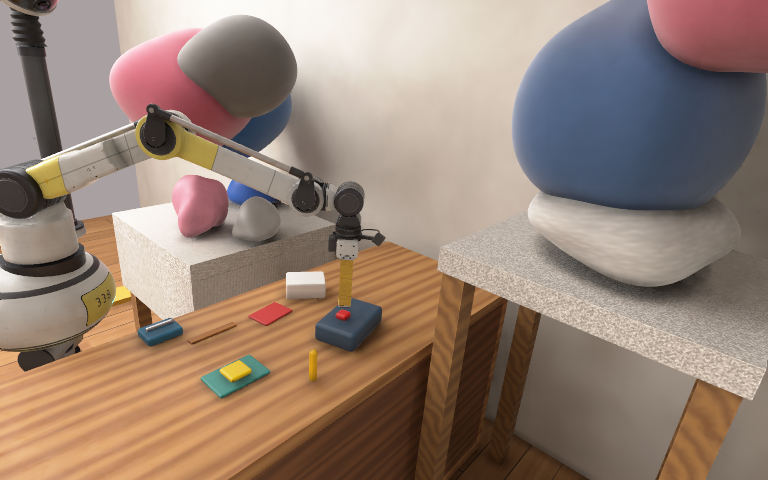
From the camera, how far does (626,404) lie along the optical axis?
62.03 inches

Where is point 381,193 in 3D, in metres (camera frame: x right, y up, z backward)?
(-0.012, 0.214, -2.105)

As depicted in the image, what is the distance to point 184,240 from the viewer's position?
1806 millimetres

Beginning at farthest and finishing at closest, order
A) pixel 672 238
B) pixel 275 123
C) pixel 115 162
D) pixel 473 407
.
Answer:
pixel 275 123, pixel 473 407, pixel 115 162, pixel 672 238

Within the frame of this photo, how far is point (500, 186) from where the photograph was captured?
5.572ft

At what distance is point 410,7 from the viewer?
1774mm

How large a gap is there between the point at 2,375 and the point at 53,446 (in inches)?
63.36

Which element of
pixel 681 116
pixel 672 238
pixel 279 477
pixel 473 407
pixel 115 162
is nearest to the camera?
pixel 681 116

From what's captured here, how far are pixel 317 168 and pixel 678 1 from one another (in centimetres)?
185.4

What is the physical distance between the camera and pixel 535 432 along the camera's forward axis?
6.073ft

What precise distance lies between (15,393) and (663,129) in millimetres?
1371

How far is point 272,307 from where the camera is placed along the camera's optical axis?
4.387 ft

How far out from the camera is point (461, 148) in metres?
1.770

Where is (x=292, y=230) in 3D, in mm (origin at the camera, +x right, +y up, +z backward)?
(-399, 41, -1993)

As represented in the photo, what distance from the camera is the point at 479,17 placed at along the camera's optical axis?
1.600 metres

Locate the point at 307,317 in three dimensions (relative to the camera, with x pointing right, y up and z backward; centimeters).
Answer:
(-22.1, -22.3, -131.6)

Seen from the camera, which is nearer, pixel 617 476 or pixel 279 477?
pixel 279 477

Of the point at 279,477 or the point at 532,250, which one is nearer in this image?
the point at 279,477

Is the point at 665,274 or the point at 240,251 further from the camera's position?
the point at 240,251

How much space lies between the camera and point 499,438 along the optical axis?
1.738 m

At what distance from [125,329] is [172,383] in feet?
5.413

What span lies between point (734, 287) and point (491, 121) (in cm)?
94.7

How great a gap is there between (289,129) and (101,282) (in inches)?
56.99
